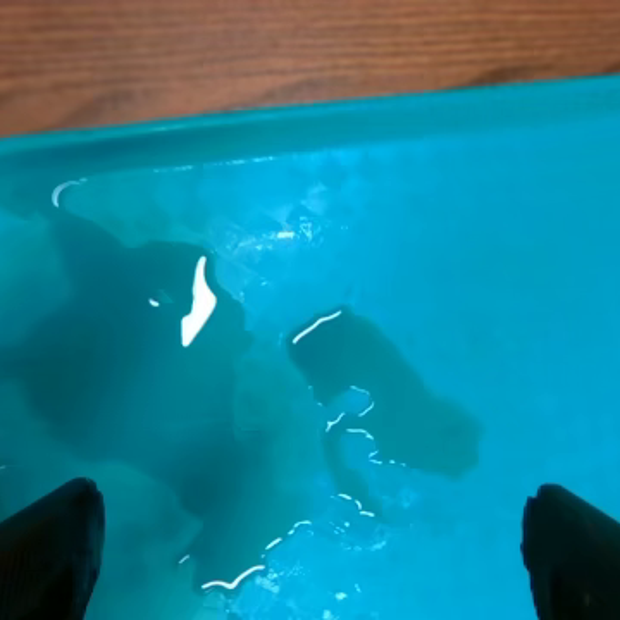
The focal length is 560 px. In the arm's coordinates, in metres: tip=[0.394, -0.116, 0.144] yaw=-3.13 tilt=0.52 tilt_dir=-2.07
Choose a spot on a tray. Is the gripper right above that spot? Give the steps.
Tray: at (533, 223)
Spot straight below the gripper: (221, 387)
Error right in the picture: about 0.152 m
Error up in the picture: about 0.076 m
Picture right, in the arm's axes = (cos(yaw), sin(yaw)) = (cos(-3.13), sin(-3.13)) = (-1.000, -0.012)
Picture up, in the arm's axes = (-sin(yaw), cos(yaw)) = (0.012, -1.000)
Move = error right * picture right + error up * picture up = 0.152 * (-1.000, -0.012) + 0.076 * (0.012, -1.000) = (-0.151, -0.078) m
Goal = tip + move = (0.394, -0.116) + (-0.151, -0.078) = (0.243, -0.194) m
Distance to move = sqrt((-0.151)^2 + (-0.078)^2) = 0.170 m
Lined up (within 0.02 m)? 0.170 >= 0.02, so no
